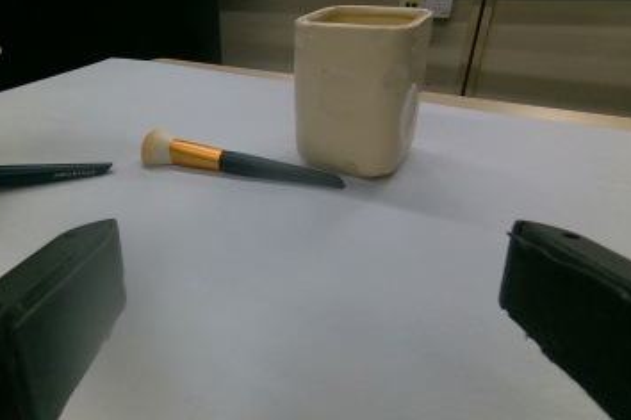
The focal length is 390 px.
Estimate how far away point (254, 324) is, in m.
0.188
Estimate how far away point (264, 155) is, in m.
0.335
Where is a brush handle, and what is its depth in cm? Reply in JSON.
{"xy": [237, 164], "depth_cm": 30.1}
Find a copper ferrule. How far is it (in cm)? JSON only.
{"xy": [193, 155], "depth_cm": 31.2}
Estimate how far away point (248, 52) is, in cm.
171.9
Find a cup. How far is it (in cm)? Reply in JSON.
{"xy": [360, 43], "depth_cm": 23.8}
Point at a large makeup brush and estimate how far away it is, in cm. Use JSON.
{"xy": [166, 150], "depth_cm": 31.7}
